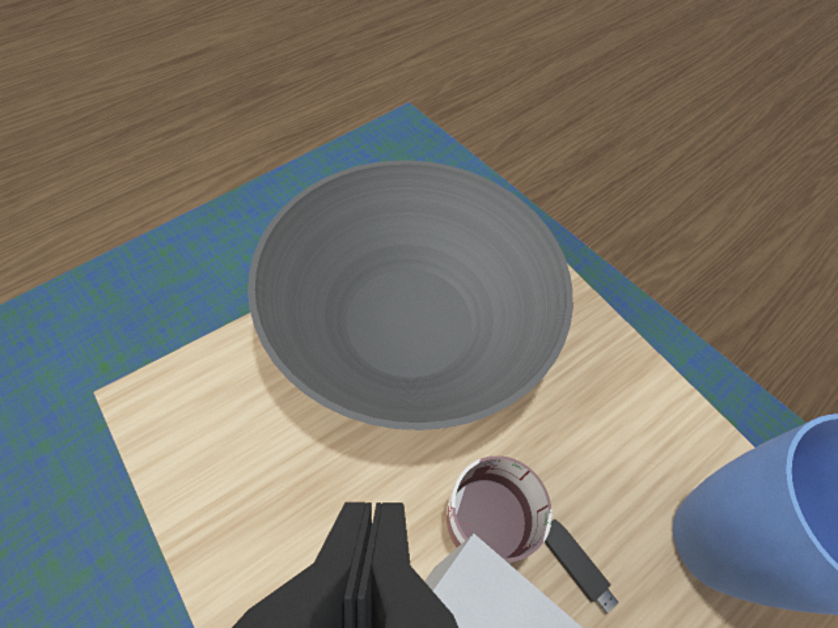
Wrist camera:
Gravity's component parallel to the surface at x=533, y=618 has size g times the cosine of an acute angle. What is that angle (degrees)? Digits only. 90
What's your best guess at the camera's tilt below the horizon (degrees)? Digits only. 59
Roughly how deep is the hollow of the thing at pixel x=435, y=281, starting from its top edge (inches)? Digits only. 2
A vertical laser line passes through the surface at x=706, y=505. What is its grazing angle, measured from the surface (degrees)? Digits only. 5
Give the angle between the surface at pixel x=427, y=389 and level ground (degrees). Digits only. 42
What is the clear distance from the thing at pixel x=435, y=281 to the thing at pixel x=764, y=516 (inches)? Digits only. 3
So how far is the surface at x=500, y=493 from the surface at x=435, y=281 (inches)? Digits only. 5
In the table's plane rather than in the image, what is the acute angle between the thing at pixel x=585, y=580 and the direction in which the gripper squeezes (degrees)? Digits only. 53
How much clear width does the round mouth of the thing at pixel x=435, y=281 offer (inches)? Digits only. 6
